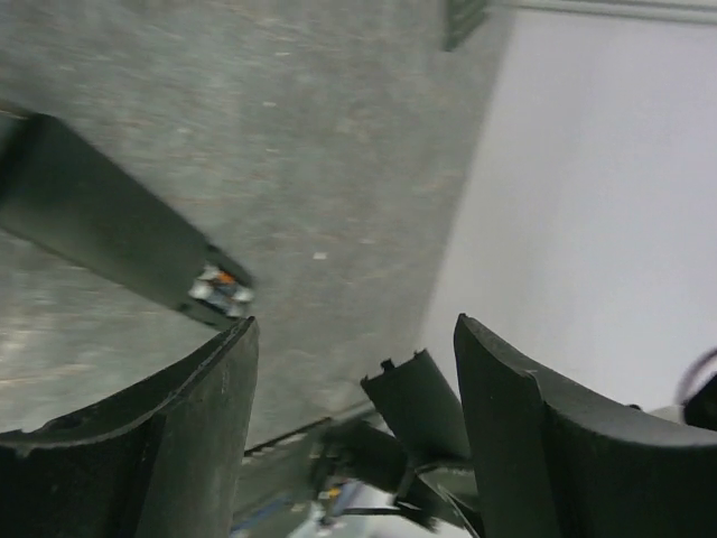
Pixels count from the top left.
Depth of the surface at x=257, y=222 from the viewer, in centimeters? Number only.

28.2

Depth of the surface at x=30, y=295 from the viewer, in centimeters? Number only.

16.9

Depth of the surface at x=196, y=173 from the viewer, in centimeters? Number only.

22.6

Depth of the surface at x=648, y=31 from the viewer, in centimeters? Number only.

79.9

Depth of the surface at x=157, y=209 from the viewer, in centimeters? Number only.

19.8

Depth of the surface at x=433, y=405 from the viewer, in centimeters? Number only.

22.3

